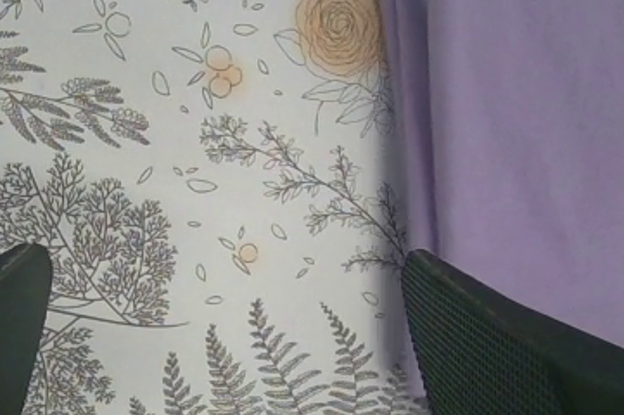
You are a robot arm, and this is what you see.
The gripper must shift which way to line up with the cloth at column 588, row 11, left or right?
Right
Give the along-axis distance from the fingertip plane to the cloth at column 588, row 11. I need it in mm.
140 mm
